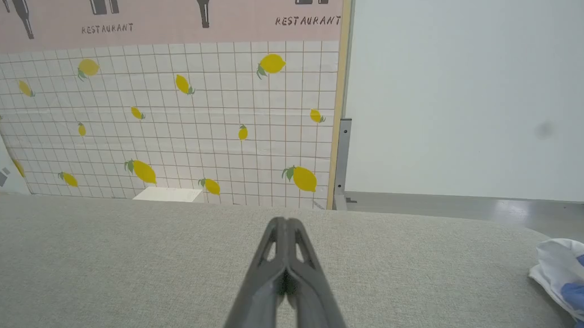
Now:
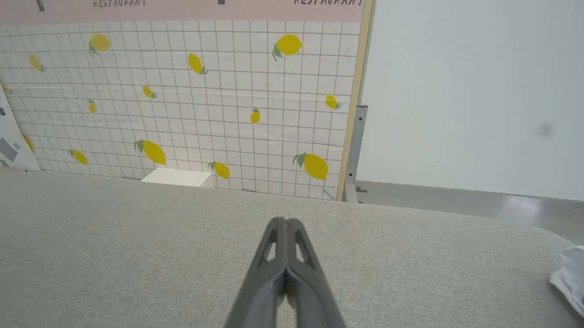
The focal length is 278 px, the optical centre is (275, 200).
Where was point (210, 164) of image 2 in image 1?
[200, 181]
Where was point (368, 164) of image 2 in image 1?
[355, 174]
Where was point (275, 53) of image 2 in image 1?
[259, 71]
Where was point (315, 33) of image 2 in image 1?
[296, 52]
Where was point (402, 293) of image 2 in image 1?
[386, 293]
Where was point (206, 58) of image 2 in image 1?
[193, 78]
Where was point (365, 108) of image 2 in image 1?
[349, 120]
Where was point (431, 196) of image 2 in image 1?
[419, 203]
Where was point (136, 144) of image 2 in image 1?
[126, 164]
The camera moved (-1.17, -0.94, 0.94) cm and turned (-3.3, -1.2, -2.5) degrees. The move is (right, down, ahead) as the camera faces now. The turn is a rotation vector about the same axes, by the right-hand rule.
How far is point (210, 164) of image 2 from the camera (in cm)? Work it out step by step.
Match in image 1: (200, 181)
Lens distortion: small
With the camera's turn undone = (200, 181) rotated by (3.3, 1.2, 2.5) degrees = (207, 162)
Shift in x = 207 − 210 = -3 px, too small to triangulate
Depth ≈ 100.0 cm
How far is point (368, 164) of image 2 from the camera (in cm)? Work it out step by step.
Match in image 1: (355, 174)
Lens distortion: small
With the camera's turn undone = (355, 174) rotated by (3.3, 1.2, 2.5) degrees = (363, 161)
Shift in x = 363 − 368 = -5 px, too small to triangulate
Depth ≈ 106.6 cm
